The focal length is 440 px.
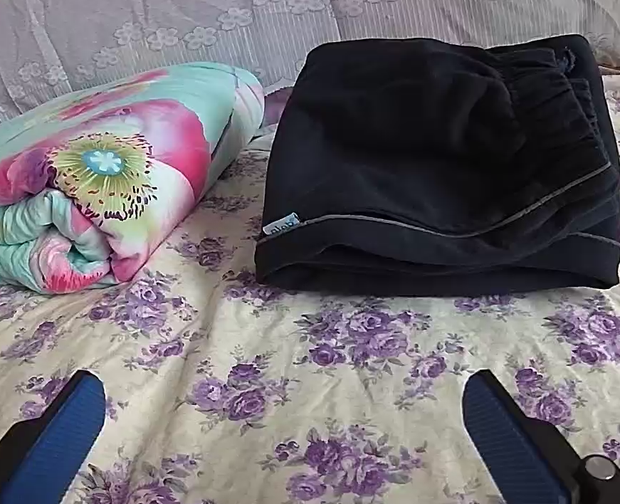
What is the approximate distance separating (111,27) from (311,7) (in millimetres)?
315

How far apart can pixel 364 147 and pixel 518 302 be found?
0.489ft

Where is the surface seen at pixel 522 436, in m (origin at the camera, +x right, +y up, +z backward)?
(0.045, -0.039, -0.079)

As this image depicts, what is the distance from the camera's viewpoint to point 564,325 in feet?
0.787

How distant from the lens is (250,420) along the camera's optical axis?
0.207 meters

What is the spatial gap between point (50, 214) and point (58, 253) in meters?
0.030

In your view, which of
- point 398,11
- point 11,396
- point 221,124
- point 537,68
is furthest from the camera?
point 398,11

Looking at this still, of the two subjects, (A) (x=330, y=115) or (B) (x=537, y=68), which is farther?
(A) (x=330, y=115)

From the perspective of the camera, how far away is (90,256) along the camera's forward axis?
30.1 centimetres

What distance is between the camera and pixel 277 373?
235mm

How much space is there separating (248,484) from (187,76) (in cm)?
48.0

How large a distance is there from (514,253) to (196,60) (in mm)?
553

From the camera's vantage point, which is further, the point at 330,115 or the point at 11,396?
the point at 330,115

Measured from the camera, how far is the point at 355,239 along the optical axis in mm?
253

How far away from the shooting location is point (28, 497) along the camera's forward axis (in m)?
0.062

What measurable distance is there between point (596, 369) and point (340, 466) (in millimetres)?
154

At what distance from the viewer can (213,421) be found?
8.09 inches

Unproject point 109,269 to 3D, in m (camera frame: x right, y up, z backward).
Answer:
(-0.151, -0.013, -0.308)

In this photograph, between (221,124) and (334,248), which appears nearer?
(334,248)

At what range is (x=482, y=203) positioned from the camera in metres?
0.252

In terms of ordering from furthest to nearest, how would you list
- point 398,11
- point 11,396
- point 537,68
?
point 398,11
point 537,68
point 11,396

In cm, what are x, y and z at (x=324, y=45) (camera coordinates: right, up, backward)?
(1.4, 18.1, -35.6)

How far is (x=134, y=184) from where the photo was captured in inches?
12.11
